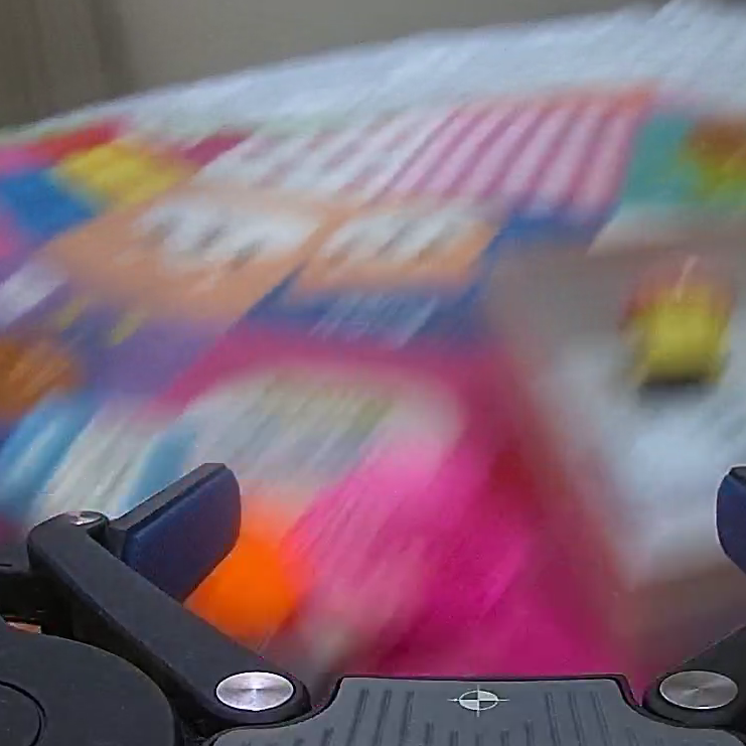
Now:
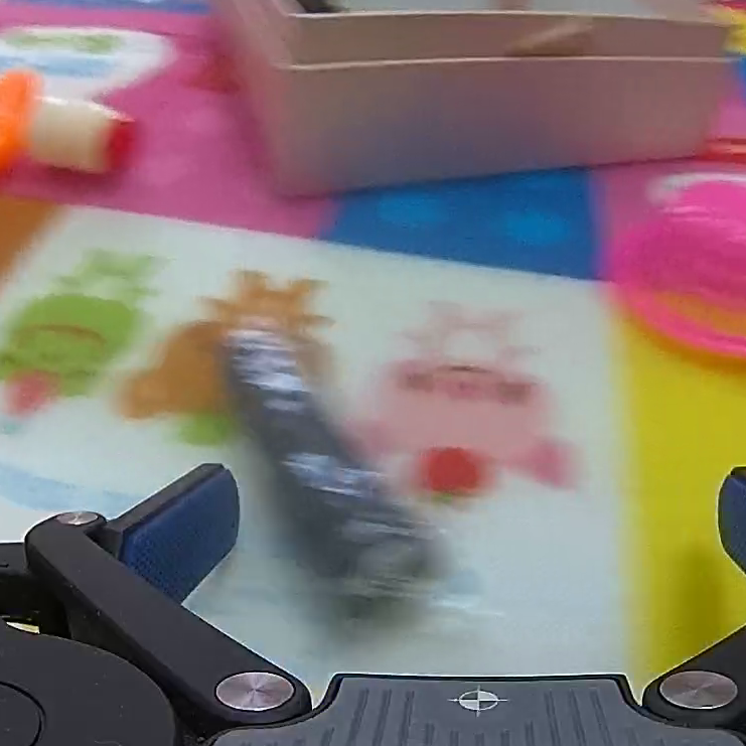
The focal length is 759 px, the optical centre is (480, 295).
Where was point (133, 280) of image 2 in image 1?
out of view
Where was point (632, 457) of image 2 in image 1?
out of view
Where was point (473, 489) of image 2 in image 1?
out of view
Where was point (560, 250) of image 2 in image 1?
out of view
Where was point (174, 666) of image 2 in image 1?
on the gripper
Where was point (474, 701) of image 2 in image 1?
on the gripper
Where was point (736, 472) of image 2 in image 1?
on the gripper
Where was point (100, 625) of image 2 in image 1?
on the gripper
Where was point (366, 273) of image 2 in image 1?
out of view
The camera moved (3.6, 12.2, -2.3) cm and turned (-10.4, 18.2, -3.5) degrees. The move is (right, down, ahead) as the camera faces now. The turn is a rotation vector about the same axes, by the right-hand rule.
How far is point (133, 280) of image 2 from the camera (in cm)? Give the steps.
Match in image 1: out of view, so can't triangulate
Depth ≈ 21.4 cm
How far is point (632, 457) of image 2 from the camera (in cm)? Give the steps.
Match in image 1: out of view, so can't triangulate
Depth ≈ 18.6 cm
